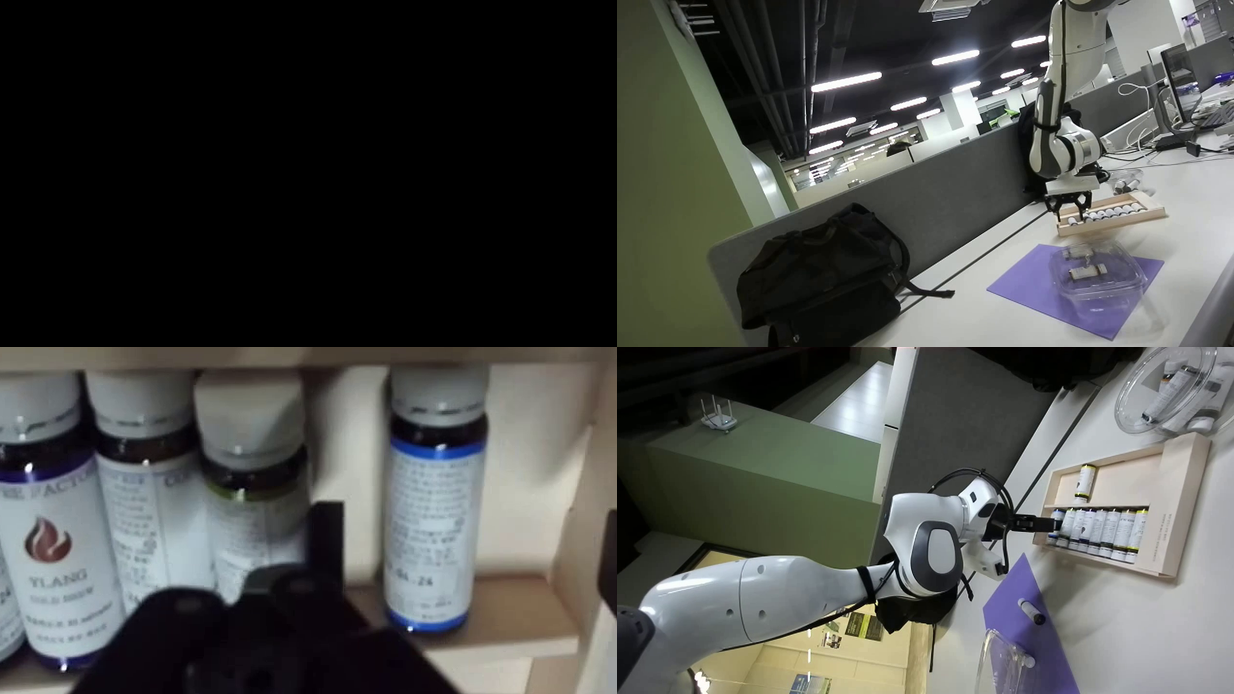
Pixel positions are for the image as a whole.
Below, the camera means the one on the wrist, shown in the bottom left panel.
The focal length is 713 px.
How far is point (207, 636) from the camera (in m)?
0.109
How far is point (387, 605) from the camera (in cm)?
19.0
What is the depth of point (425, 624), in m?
0.184
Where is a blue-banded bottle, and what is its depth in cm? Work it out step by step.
Pixel: (437, 522)
Edge pixels: (383, 498), (481, 499)
Apparent size = √((481 - 383)² + (499 - 498)²) = 98 px
True size ≈ 2.3 cm
Depth = focal length × true size / apparent size = 713 × 2.3 / 98 = 16.7 cm
